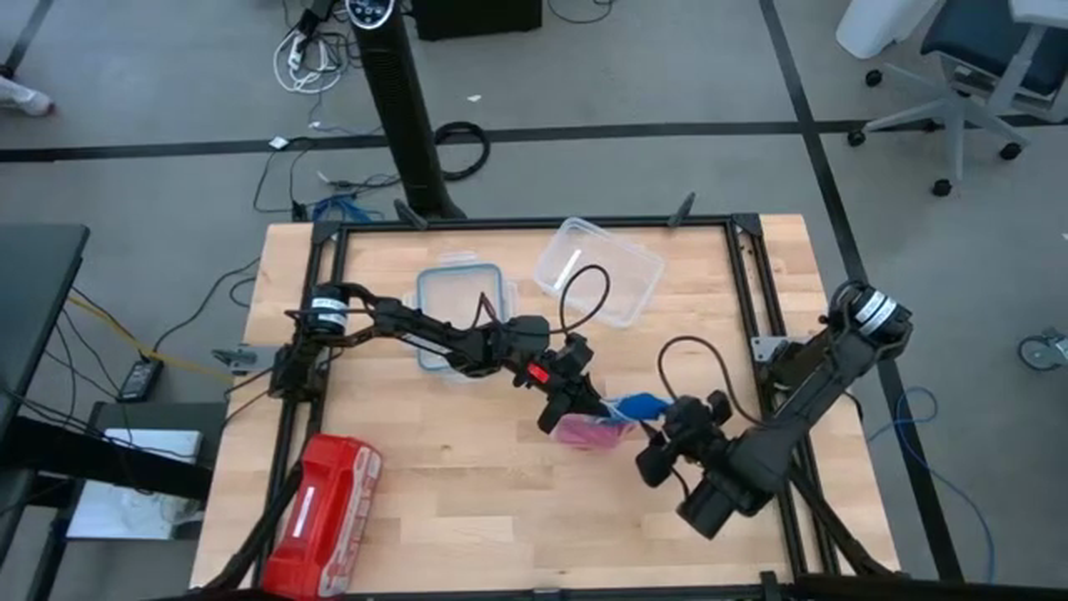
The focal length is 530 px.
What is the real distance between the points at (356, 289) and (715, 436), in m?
0.556
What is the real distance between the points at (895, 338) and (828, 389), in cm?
11.7
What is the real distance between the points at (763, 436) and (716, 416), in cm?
17.4
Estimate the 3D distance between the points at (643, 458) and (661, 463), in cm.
3.0
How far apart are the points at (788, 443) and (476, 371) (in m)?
0.457
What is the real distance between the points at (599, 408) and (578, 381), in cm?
5.7
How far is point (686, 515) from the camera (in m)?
0.716
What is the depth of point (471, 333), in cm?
85.3
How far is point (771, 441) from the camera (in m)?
0.656
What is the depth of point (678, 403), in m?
0.786
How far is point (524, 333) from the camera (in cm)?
80.7
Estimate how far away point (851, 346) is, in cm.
63.2
